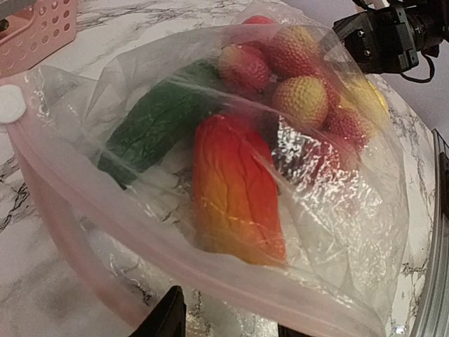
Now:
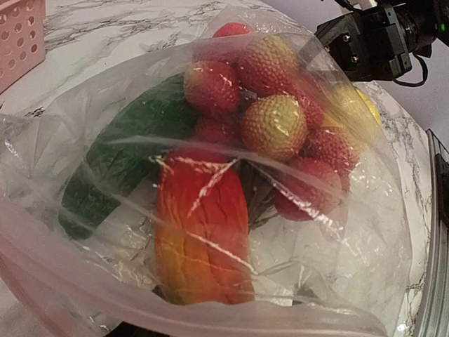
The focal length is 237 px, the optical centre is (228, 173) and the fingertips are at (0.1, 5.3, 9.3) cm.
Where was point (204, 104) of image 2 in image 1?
[238, 81]
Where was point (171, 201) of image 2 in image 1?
[213, 156]
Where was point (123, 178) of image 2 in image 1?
[161, 138]
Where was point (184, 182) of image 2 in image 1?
[225, 140]
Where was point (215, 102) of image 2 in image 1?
[247, 80]
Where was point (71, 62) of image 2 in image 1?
[102, 42]
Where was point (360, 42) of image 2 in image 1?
[373, 38]
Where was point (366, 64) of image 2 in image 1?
[377, 58]
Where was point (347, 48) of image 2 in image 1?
[361, 42]
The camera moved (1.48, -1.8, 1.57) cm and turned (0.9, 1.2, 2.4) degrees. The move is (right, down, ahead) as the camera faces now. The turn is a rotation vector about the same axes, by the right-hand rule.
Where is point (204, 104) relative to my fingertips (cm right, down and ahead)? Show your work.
In image 1: (238, 81)
Lens distortion: small
Corrected for the turn = (238, 81) rotated by (-0.9, -1.2, -2.4) degrees = (229, 85)
Parallax in x = 229 - 204 = 25 px
Pixels from centre = 229 - 228 = 1 px
Depth = (focal length * move right - pixels from centre * move ahead) / parallax = (237 * 1.48 - 1 * 1.57) / 25 = (350.76 - 1.57) / 25 = 349.19 / 25 = 14.0 cm
Right of the camera = (x - centre x) * depth / focal length = (204 - 228) * 14.0 / 237 = -1.4 cm
Down from the camera = (y - centre y) * depth / focal length = (104 - 173) * 14.0 / 237 = -4.1 cm
From the fingertips = (right, down, depth) - fingertips = (-1.4, -4.1, 14.0) - (0.1, 5.3, 9.3) = (-1.5, -9.4, 4.7) cm
Between the fingers? no
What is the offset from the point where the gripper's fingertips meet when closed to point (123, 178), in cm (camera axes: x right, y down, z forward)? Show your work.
In image 1: (161, 138)
Lens distortion: too large to triangulate
Estimated depth ≈ 12.3 cm
Right of the camera ≈ -5.9 cm
Down from the camera ≈ 0.3 cm
From the fingertips = (right, down, depth) - fingertips = (-5.9, 0.3, 12.3) - (0.1, 5.3, 9.3) = (-6.0, -5.0, 3.0) cm
Between the fingers? no
